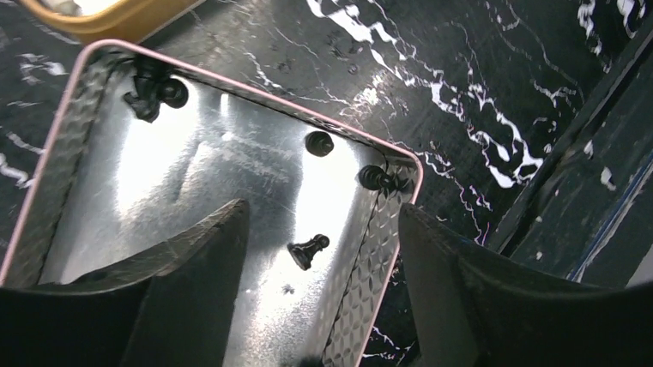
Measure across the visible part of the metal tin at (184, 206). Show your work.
Actual span ≈ 17.2 cm
Edge pixels: (42, 156), (388, 278)
Apparent span = √((388 - 42)² + (278 - 156)²) = 367 px
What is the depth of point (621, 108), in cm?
31.0
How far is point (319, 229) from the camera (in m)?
0.236
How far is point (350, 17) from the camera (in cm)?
23.3
